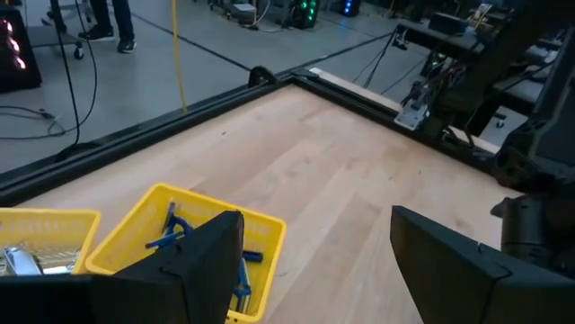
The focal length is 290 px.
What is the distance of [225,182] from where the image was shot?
425mm

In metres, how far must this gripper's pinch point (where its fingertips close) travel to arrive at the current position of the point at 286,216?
0.294

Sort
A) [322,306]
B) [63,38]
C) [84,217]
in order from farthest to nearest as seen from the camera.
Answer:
1. [63,38]
2. [322,306]
3. [84,217]

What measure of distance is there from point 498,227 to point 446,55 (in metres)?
0.815

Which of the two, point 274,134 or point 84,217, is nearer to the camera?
point 84,217

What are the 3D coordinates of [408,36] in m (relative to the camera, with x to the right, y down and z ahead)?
(0.474, -0.513, 1.157)

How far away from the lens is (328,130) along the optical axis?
2.003 ft

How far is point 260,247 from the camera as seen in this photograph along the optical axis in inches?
12.98

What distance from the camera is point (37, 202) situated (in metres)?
0.333

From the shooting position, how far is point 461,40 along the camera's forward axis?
3.384 feet

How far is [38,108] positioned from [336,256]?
7.311 ft

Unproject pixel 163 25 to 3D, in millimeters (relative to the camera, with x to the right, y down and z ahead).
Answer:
(-1513, -1658, 3446)

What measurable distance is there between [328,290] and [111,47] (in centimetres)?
317.6

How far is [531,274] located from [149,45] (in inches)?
135.52

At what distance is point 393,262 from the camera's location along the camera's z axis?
1.233 ft

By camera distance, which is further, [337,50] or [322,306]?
[337,50]

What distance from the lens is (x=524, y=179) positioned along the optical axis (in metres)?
0.298

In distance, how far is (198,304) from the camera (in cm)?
6.6

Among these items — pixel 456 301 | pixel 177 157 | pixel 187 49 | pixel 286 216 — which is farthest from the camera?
pixel 187 49

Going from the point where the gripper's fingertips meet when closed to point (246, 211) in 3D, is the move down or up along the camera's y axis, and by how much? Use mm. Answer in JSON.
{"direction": "down", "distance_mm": 32}

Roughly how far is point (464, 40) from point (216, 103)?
950mm

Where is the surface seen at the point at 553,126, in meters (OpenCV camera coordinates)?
(0.272, -0.040, 0.297)

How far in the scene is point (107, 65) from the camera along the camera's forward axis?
2.421 metres

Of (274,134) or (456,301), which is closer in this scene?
(456,301)

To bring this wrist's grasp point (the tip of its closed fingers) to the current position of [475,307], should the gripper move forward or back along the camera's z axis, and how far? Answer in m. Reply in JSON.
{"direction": "back", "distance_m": 0.045}

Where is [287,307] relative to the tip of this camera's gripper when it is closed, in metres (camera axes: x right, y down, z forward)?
(-0.012, 0.129, 0.192)

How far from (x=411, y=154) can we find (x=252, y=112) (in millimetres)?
340
